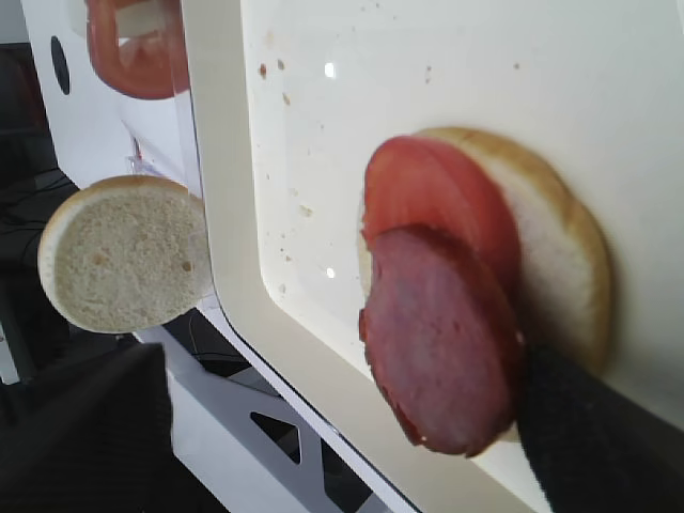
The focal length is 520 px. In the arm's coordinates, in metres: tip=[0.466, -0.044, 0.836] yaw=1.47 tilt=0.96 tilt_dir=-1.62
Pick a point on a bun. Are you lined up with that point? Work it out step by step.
Bun: pixel (562, 258)
Where the gripper would land, going straight down: (423, 348)
Gap right in the picture: about 0.019 m
Gap up in the picture: about 0.025 m
Picture right, in the arm's axes = (cos(yaw), sin(yaw)) = (cos(1.47), sin(1.47)) = (0.101, 0.995)
Picture up, in the arm's axes = (-sin(yaw), cos(yaw)) = (-0.995, 0.101)
Move = gap right * picture right + gap up * picture up = 0.019 * (0.101, 0.995) + 0.025 * (-0.995, 0.101) = (-0.023, 0.021) m
Target = tip + move = (0.466, -0.044) + (-0.023, 0.021) = (0.443, -0.023) m
Distance to move = sqrt((-0.023)^2 + 0.021^2) = 0.031 m
Lined up (within 0.02 m)? 0.031 >= 0.02, so no
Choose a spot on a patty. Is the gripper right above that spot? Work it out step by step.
Patty: pixel (444, 341)
Where the gripper would land, going straight down: (423, 348)
Gap right in the picture: about 0.007 m
Gap up in the picture: about 0.005 m
Picture right, in the arm's axes = (cos(yaw), sin(yaw)) = (cos(1.47), sin(1.47)) = (0.101, 0.995)
Picture up, in the arm's axes = (-sin(yaw), cos(yaw)) = (-0.995, 0.101)
Move = gap right * picture right + gap up * picture up = 0.007 * (0.101, 0.995) + 0.005 * (-0.995, 0.101) = (-0.004, 0.007) m
Target = tip + move = (0.466, -0.044) + (-0.004, 0.007) = (0.462, -0.037) m
Distance to move = sqrt((-0.004)^2 + 0.007^2) = 0.008 m
Lined up (within 0.02 m)? 0.008 < 0.02, so yes
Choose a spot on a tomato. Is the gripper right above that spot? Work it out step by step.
Tomato: pixel (429, 197)
Where the gripper would land, going straight down: (423, 348)
Gap right in the picture: about -0.014 m
Gap up in the picture: about 0.033 m
Picture right, in the arm's axes = (cos(yaw), sin(yaw)) = (cos(1.47), sin(1.47)) = (0.101, 0.995)
Picture up, in the arm's axes = (-sin(yaw), cos(yaw)) = (-0.995, 0.101)
Move = gap right * picture right + gap up * picture up = -0.014 * (0.101, 0.995) + 0.033 * (-0.995, 0.101) = (-0.034, -0.011) m
Target = tip + move = (0.466, -0.044) + (-0.034, -0.011) = (0.432, -0.055) m
Distance to move = sqrt((-0.034)^2 + (-0.011)^2) = 0.036 m
Lined up (within 0.02 m)? 0.036 >= 0.02, so no
